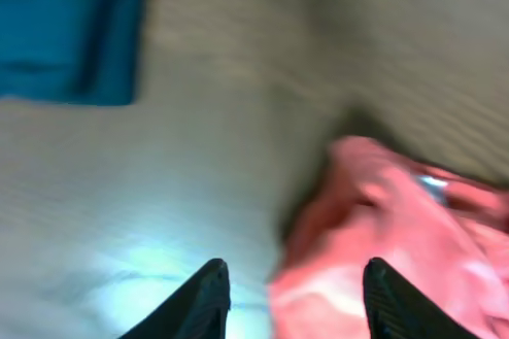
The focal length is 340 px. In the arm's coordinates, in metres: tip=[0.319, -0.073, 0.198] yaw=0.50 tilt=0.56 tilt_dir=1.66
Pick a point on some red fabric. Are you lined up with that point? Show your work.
Red fabric: pixel (362, 222)
Where the gripper would land: (238, 206)
Offset right in the picture ≈ 0.090 m
Offset up in the picture ≈ -0.008 m
Picture right, in the arm's axes = (cos(yaw), sin(yaw)) = (cos(0.50), sin(0.50)) = (0.878, 0.479)
Picture up, in the arm's axes = (-sin(yaw), cos(yaw)) = (-0.479, 0.878)
Move = offset right × picture right + offset up × picture up = 0.090 × (0.878, 0.479) + (-0.008) × (-0.479, 0.878) = (0.083, 0.036) m
Target = tip + move = (0.319, -0.073) + (0.083, 0.036) = (0.402, -0.037) m
Length of the move = √(0.083² + 0.036²) = 0.090 m
Lined up (within 0.02 m)? 0.090 ≥ 0.02, so no
